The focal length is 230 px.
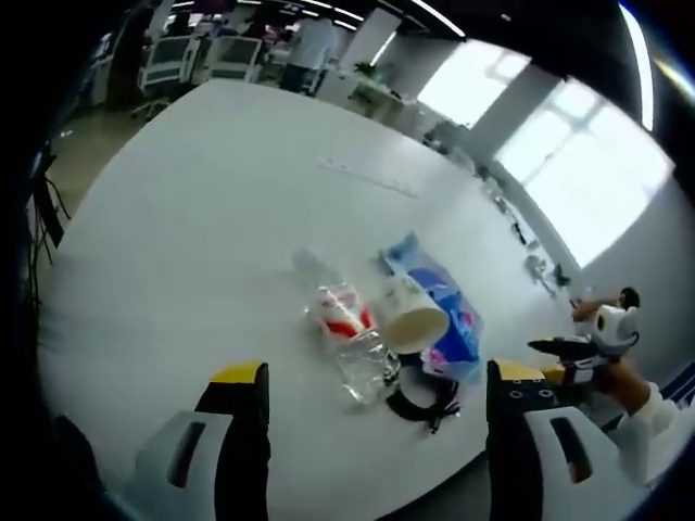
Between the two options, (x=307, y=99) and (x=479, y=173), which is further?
(x=479, y=173)

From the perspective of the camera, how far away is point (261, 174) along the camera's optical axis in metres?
0.337

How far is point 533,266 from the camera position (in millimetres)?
840

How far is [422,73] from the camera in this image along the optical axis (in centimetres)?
323.2

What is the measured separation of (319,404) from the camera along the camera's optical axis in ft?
0.633

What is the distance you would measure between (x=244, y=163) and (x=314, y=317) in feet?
0.981

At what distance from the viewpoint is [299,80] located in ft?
5.872

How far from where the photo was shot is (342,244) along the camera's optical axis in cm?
33.7

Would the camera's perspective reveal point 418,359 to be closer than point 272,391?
No

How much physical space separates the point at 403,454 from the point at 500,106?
11.174 ft

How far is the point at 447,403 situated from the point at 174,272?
1.178 feet

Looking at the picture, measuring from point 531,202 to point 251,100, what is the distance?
260.6cm

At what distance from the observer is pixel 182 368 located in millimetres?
141

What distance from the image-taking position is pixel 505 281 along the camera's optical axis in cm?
59.0

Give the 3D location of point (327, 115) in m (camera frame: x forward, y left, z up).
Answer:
(0.669, 0.149, 0.535)

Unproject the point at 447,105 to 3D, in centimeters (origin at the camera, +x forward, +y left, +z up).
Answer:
(287.6, -125.0, 261.1)

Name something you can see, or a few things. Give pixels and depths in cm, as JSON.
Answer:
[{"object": "paper cup", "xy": [411, 315], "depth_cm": 21.9}]

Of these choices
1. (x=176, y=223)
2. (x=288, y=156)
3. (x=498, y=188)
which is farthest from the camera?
(x=498, y=188)
